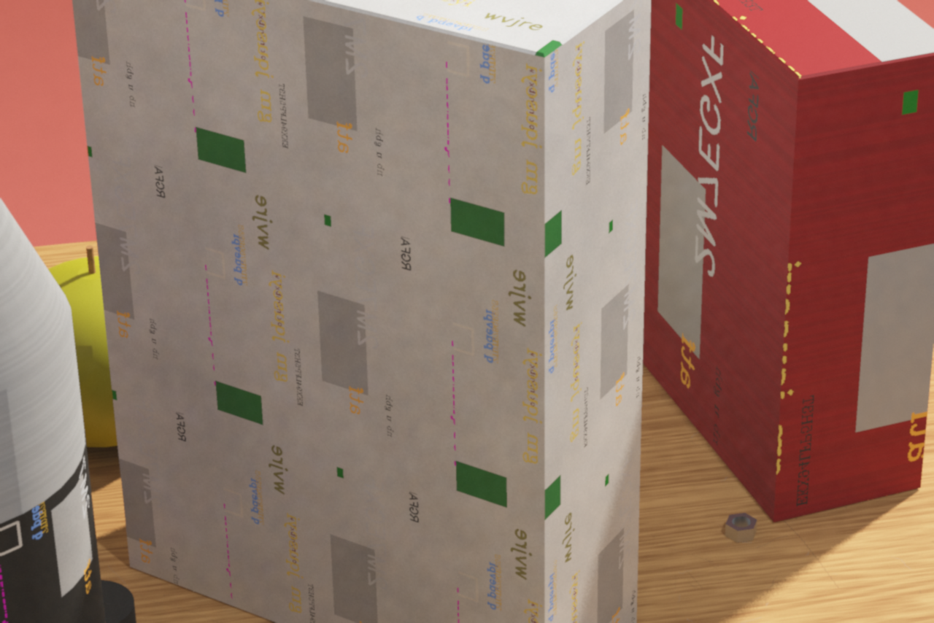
Q1. Order the spot at <398, 149> and the nut at <740, 527> by distance to the camera: which is closest? Answer in a sentence.
A1. It's the spot at <398, 149>.

Q2. What's the front-to-back distance from the spot at <462, 415> to the spot at <905, 505>, relative to the camera? Answer in a sentence.
A2. That's about 138 mm.

Q3. What is the direct line distance between the nut at <740, 527> and the spot at <773, 129>? Tell me briefly.
A3. About 140 mm, straight-line.

Q4. depth of the spot at <867, 257>
Answer in a sentence.
A4. That's 824 mm.

Q5. How far is it from the spot at <867, 257> over to the spot at <860, 567>? Answer in a sentence.
A5. It's about 104 mm.

